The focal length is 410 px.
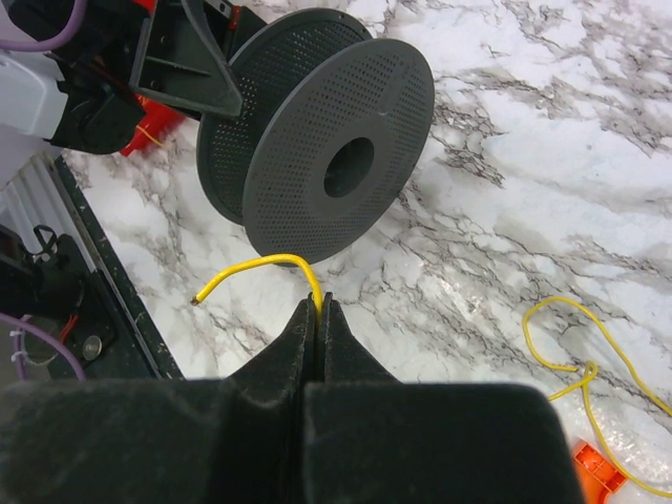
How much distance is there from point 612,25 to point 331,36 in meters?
0.295

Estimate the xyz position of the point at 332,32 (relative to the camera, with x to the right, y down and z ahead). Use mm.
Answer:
(-5, -157, 290)

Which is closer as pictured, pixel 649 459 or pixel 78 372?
pixel 649 459

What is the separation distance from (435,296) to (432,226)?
69 mm

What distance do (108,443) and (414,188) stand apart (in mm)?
407

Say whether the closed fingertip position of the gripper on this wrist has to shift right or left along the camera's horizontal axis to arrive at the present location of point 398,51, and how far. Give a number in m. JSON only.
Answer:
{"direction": "right", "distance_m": 0.046}

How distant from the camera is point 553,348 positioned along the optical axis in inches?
13.22

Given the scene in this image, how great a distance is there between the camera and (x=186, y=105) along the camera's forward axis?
0.902ft

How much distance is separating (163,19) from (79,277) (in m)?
0.396

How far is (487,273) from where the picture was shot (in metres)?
0.371

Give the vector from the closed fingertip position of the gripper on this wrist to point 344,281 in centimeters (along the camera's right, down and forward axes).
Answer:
(1.2, 0.8, 27.0)

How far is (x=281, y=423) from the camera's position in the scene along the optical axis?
47 mm

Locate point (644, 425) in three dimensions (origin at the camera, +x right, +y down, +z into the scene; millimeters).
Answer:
(226, 127, 301)

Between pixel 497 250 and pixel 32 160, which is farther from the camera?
pixel 32 160

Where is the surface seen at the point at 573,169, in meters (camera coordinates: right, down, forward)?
(0.212, -0.076, 0.369)

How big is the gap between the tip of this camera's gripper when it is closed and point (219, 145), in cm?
19.2

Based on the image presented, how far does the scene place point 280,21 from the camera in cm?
27.0

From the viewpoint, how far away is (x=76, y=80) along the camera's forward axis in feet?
1.118

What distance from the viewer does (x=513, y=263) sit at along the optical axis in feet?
1.198

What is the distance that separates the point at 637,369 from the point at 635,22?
1.049 ft

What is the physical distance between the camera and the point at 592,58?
1.281ft

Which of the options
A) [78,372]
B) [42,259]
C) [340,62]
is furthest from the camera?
[42,259]

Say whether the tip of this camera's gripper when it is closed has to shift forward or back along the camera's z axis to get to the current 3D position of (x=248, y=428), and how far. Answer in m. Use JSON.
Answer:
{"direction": "back", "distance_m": 0.105}

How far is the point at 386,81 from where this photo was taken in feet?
0.930

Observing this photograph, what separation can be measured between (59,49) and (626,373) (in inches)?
19.87

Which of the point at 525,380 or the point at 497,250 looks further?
the point at 497,250

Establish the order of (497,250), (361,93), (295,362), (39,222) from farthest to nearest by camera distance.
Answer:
(39,222), (497,250), (361,93), (295,362)
